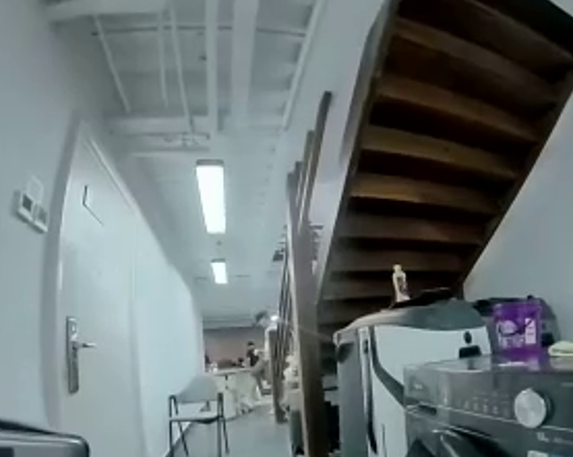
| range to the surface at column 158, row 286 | 10 feet |
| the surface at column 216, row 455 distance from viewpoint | 8 feet |
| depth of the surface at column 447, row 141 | 6 feet |
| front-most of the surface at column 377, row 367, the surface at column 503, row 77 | the surface at column 377, row 367 |
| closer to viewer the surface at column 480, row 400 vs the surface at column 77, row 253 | the surface at column 480, row 400 |
